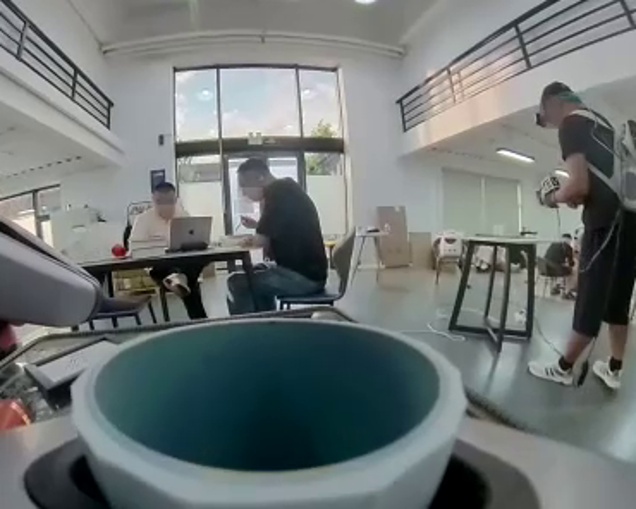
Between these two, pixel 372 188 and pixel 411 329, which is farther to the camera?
pixel 372 188

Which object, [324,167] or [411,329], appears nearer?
[411,329]

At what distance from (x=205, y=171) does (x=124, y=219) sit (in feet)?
6.067

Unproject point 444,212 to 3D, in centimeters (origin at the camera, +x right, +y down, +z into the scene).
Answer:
(298.2, -101.0, 602.9)

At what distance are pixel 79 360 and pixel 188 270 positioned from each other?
1549 mm

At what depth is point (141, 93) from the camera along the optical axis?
4030 millimetres

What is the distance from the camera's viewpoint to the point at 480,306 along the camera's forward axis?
8.530ft

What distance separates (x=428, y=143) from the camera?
4.722 m

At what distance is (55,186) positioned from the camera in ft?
12.043

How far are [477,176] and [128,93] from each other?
8129 mm

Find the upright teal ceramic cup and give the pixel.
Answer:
(270,432)

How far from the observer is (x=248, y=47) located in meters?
4.644

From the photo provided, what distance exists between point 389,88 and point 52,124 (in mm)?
6244

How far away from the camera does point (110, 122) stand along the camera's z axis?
3.848m

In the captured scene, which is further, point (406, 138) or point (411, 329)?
point (406, 138)

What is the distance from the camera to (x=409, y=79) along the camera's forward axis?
5.168m

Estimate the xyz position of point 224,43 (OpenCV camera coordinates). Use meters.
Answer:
(-1.667, -4.312, 4.285)

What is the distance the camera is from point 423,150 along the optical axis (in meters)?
5.173
